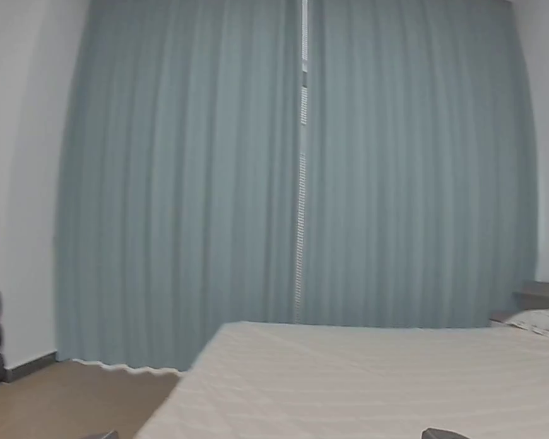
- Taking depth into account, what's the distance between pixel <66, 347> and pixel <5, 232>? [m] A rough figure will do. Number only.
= 0.9
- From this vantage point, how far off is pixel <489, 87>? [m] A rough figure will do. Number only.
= 2.0
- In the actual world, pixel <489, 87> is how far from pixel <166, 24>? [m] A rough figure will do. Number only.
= 2.3
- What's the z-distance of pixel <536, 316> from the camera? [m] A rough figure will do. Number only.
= 1.4
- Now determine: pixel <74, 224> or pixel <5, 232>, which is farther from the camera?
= pixel <74, 224>
